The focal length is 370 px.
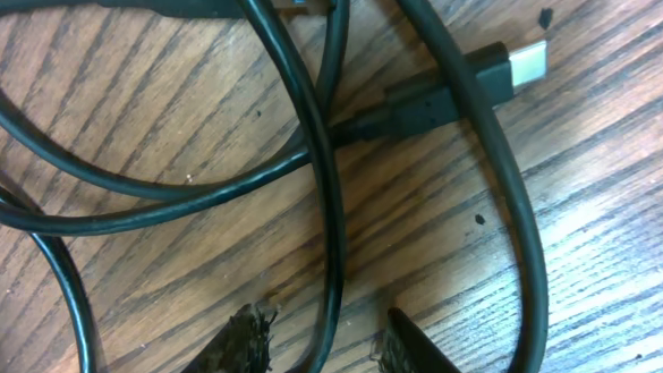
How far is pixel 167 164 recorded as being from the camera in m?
0.09

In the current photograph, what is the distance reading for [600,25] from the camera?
0.223 ft

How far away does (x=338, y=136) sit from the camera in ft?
0.27

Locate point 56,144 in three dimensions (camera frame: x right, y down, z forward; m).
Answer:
(-0.073, -0.011, 0.096)

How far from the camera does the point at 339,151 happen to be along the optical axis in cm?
8.4

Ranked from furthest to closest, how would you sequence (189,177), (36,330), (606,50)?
(36,330) → (189,177) → (606,50)

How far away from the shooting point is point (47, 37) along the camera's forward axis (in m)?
0.09

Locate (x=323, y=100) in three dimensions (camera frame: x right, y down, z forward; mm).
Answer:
(-2, -18, 79)

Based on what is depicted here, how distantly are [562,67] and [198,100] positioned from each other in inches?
3.03

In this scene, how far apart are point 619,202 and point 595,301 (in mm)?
25

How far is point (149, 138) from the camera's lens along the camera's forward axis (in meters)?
0.09

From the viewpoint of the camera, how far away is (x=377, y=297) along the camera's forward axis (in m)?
0.09

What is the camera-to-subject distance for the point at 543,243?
8.3 cm

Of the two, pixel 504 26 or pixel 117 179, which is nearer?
pixel 504 26

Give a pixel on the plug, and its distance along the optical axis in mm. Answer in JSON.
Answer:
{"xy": [515, 66], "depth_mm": 72}

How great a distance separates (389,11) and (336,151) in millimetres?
31

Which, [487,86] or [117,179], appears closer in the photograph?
[487,86]

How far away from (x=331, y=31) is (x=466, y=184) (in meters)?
0.04
